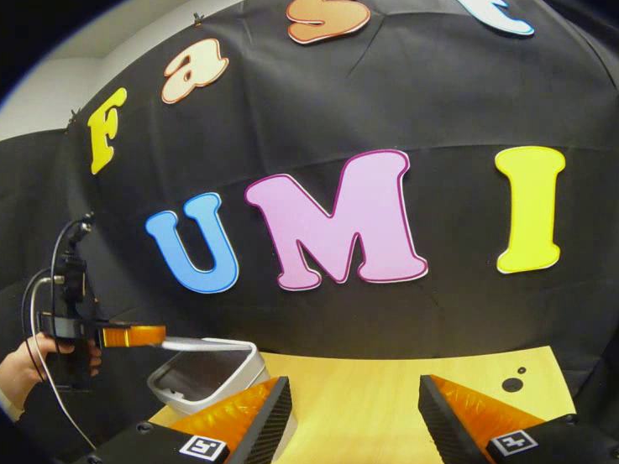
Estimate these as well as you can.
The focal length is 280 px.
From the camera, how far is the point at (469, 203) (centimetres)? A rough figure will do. ~45 centimeters
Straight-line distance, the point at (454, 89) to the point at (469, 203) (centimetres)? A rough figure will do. ~26 centimeters
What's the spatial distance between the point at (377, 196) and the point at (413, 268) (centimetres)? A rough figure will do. ~19 centimeters
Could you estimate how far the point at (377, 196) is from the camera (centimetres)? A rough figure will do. ~52 centimeters
